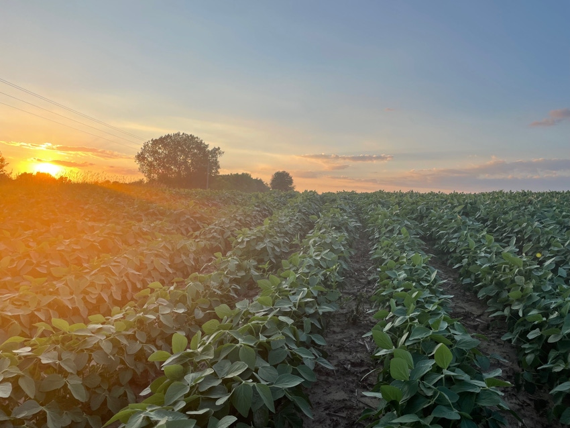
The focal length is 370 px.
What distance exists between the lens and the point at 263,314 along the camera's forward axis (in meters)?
3.01

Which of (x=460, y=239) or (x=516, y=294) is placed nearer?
(x=516, y=294)

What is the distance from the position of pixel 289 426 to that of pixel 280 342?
66cm

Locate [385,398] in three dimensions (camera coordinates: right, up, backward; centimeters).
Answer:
(55, -101, -201)

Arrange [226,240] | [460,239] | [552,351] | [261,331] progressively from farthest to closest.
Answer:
[226,240]
[460,239]
[552,351]
[261,331]

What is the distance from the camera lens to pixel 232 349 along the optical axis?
2.21 metres

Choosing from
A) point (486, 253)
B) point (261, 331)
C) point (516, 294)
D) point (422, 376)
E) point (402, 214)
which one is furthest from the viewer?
point (402, 214)

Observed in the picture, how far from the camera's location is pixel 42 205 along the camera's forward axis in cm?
1016

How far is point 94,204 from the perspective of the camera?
38.5 ft

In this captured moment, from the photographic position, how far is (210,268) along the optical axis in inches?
301

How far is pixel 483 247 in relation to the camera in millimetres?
5707

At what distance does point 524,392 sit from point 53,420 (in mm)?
4026

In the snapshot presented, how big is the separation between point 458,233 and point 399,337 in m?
4.56

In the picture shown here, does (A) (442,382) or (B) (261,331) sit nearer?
(A) (442,382)

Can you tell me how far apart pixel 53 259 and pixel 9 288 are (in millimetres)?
1172

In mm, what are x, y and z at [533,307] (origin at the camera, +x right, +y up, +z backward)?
(2581, -972, -3836)

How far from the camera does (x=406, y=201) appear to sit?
41.6ft

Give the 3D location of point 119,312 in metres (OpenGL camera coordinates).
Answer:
(-1.66, -0.99, -3.69)

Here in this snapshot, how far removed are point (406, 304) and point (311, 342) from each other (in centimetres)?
109

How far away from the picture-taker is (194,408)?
195cm

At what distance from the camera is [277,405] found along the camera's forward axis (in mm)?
2496

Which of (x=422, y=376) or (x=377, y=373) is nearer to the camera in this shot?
(x=422, y=376)

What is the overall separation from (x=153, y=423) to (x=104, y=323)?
1.84 metres
